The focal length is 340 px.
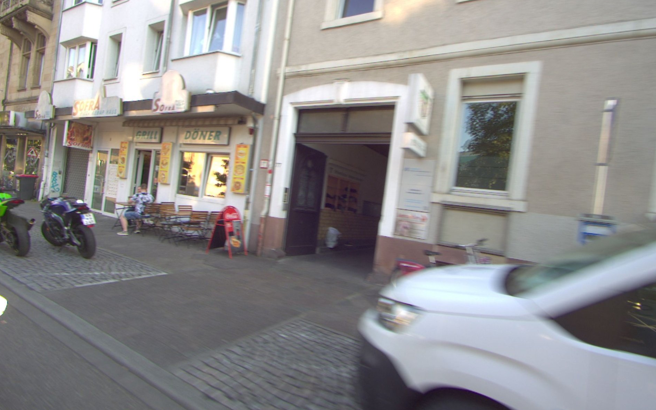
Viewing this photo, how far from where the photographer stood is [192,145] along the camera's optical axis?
32.9 ft

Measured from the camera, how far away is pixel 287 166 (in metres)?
8.12

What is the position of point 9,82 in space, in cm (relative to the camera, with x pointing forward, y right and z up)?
(1838, -1705, 628)

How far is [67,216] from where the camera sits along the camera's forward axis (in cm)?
608

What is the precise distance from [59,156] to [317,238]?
13.1 meters

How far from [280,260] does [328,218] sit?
2.65 m

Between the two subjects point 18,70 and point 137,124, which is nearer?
point 137,124

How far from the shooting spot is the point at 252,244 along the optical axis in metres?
8.43

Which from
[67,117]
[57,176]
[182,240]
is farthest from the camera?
[57,176]

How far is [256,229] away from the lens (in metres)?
8.39

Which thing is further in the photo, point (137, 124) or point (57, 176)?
point (57, 176)

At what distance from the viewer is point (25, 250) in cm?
569

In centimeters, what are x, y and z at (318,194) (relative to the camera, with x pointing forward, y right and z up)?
(932, -27, 27)

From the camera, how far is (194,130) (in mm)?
9911

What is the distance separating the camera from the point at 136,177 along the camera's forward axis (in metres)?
11.8

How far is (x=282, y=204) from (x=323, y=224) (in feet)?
7.07

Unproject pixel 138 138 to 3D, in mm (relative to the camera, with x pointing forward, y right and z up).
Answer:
(11391, -6299, 2101)

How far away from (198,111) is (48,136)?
449 inches

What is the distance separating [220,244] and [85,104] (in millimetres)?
7401

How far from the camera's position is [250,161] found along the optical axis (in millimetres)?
8661

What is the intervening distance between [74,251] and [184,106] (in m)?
3.94

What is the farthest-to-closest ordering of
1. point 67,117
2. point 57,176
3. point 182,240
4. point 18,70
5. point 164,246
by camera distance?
point 18,70 → point 57,176 → point 67,117 → point 182,240 → point 164,246

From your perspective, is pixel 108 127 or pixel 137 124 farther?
pixel 108 127
